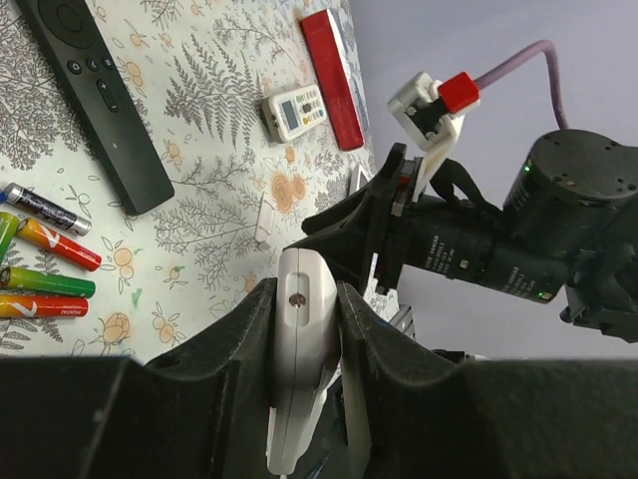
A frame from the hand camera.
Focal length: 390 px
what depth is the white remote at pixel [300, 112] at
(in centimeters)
44.1 cm
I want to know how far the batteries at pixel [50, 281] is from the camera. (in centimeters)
19.5 cm
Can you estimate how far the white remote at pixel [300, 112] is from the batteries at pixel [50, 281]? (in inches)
12.6 in
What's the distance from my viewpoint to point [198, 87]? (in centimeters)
32.9 cm
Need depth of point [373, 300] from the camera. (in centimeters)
64.4 cm
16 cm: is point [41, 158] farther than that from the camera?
yes
